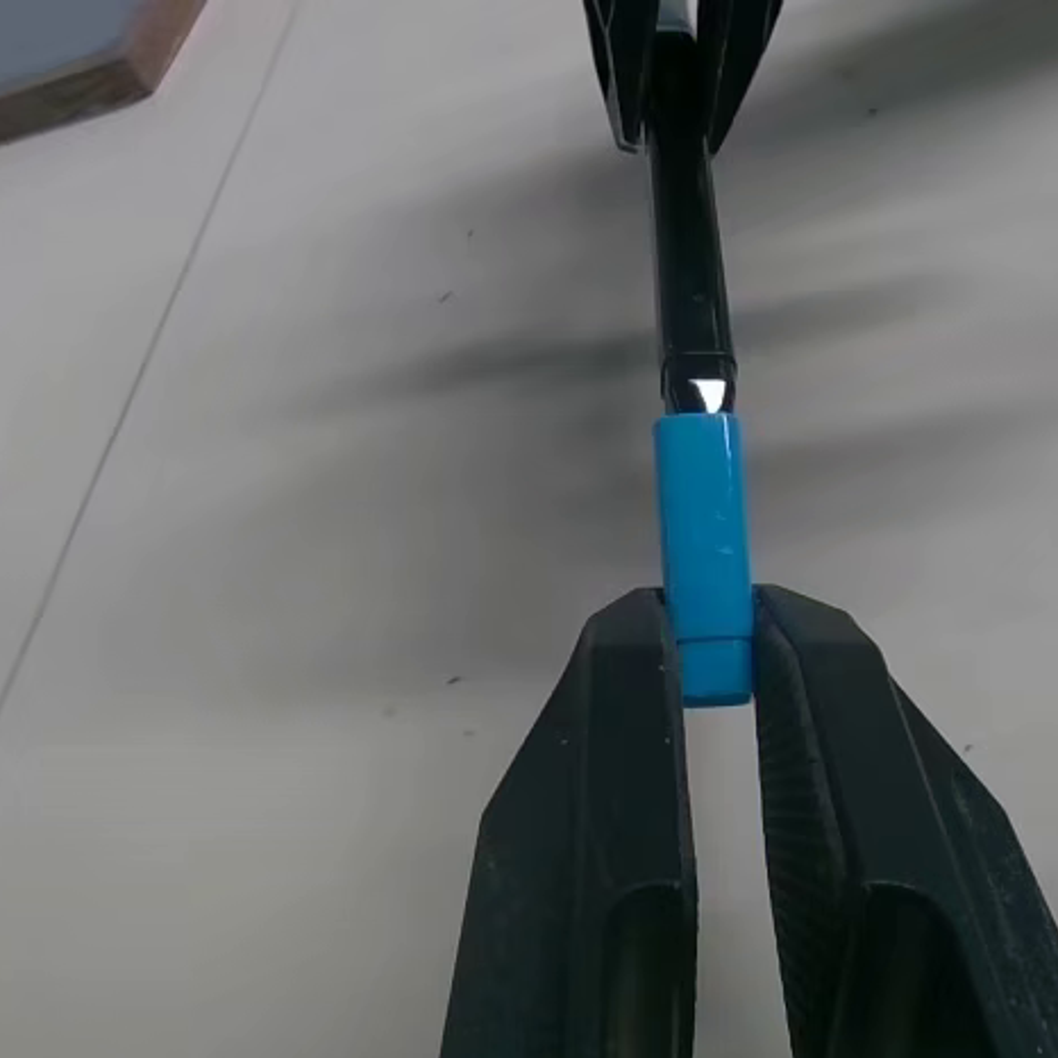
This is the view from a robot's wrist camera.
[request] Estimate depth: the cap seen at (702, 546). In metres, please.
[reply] ~0.100m
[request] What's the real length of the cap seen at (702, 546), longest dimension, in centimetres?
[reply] ~3.4cm
